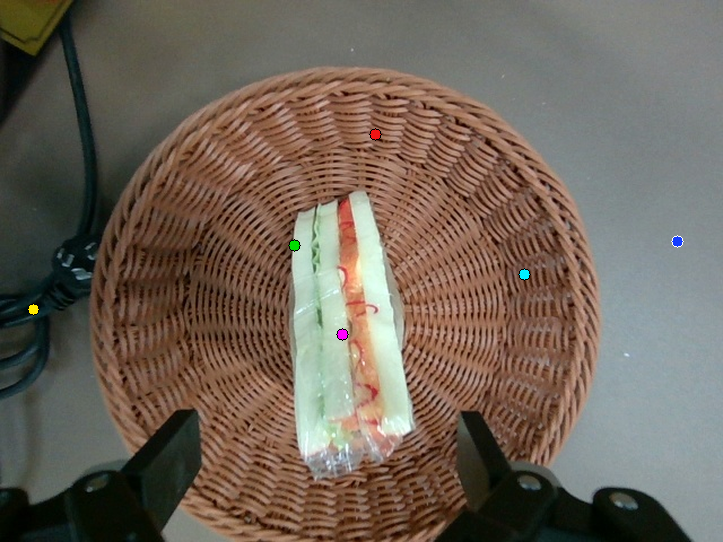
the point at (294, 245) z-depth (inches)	9.9
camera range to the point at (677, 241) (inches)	12.0
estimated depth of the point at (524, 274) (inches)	11.0
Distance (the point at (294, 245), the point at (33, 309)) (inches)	7.4
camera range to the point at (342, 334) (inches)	7.9
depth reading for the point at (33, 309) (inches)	11.4
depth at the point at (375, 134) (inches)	10.6
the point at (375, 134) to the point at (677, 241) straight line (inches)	8.8
